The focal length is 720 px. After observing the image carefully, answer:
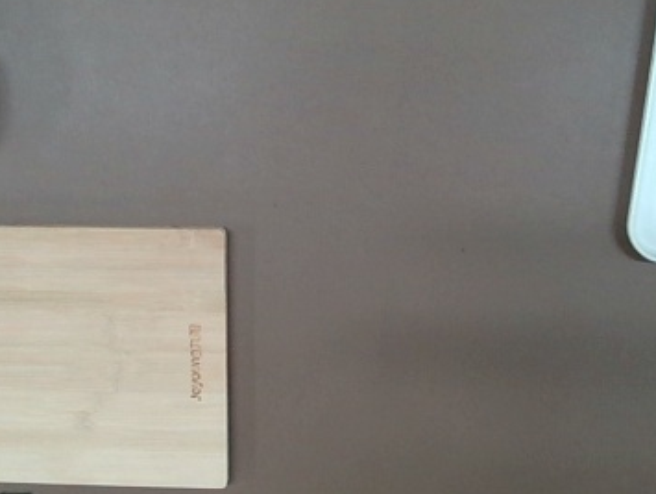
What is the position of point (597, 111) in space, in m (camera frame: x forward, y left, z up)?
(0.613, -0.225, 0.113)

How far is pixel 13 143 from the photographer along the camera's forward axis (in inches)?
23.71

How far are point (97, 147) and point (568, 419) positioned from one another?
48.1cm

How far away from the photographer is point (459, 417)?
0.650 m

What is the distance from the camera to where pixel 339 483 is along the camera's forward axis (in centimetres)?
65.6

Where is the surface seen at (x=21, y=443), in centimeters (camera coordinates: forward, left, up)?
(63.3, 28.0, -17.9)

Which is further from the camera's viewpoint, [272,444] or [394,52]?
[272,444]

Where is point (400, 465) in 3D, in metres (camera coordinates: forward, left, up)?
(0.655, -0.066, -0.200)

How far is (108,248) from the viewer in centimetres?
60.6

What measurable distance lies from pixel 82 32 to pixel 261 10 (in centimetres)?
15.1

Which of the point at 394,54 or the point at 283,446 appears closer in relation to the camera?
the point at 394,54

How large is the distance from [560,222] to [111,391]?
420 millimetres

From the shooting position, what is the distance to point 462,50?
603 millimetres

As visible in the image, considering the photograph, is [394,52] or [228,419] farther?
[228,419]

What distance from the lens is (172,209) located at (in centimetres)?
61.5

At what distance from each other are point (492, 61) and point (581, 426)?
13.08 inches

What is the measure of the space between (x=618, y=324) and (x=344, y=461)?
27.2 cm

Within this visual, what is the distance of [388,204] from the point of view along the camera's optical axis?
620 mm

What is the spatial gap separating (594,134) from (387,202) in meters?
0.183

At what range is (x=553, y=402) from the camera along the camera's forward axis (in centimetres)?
64.9

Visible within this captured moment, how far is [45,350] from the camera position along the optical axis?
24.38 inches
